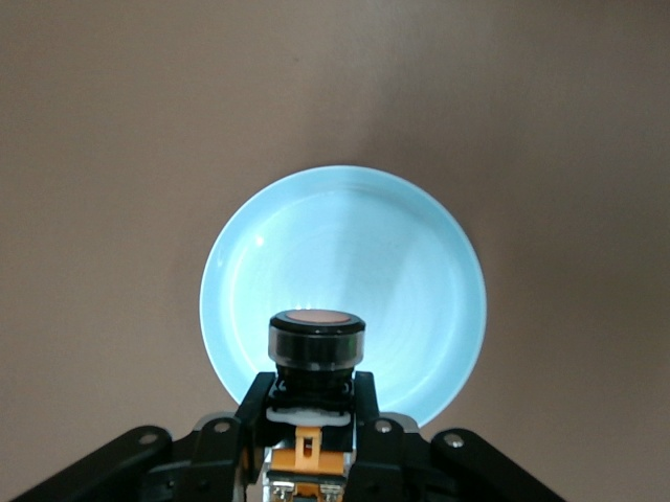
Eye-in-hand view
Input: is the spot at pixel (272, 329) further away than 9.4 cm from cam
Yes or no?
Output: Yes
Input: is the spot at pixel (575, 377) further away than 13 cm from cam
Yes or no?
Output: Yes
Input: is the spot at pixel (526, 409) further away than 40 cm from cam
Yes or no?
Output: No
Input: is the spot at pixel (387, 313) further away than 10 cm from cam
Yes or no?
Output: Yes
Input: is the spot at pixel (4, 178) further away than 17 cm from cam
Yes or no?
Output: Yes
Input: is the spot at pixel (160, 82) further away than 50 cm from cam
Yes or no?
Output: No
